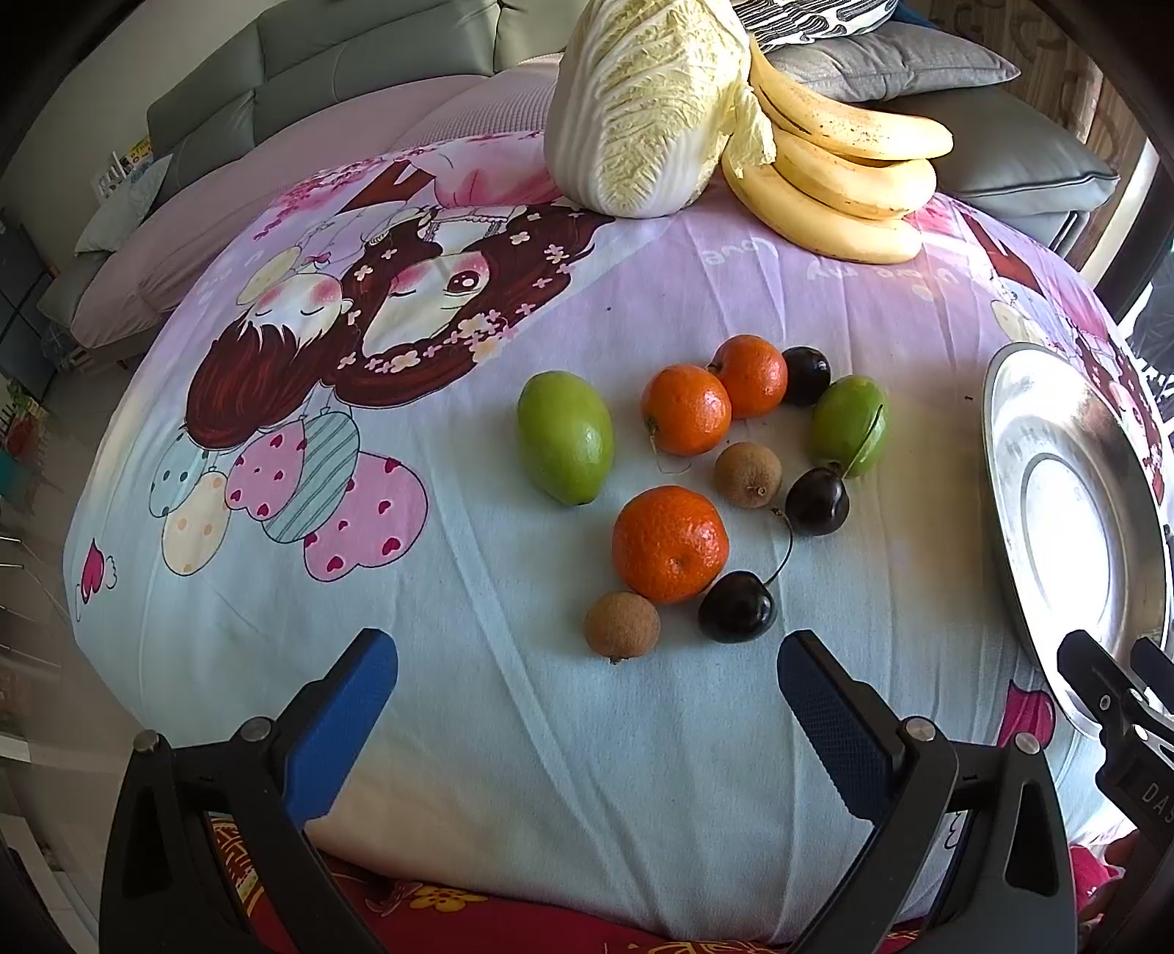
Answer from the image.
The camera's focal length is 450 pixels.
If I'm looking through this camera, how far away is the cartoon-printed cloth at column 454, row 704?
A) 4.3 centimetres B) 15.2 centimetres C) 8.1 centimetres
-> B
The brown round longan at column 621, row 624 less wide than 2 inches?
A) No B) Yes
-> B
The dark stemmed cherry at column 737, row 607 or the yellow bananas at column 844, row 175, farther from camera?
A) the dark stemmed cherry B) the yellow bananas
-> B
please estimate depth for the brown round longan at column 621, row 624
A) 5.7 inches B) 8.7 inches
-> A
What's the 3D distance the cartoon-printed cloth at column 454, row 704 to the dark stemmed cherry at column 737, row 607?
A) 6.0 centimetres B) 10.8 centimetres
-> B
